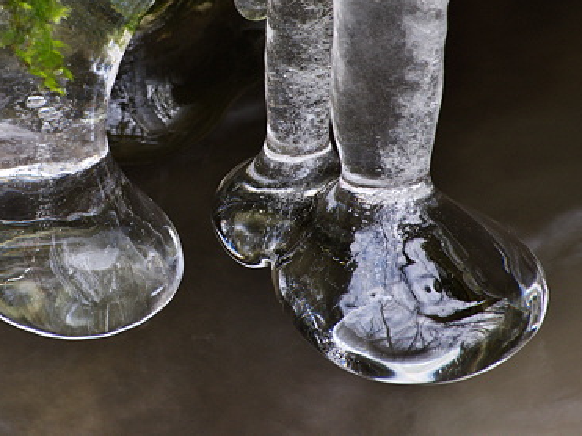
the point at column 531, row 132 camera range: 17.0 inches
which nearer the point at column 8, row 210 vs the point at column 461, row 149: The point at column 8, row 210
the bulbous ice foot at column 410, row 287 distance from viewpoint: 12.8 inches
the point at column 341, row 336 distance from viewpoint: 12.9 inches
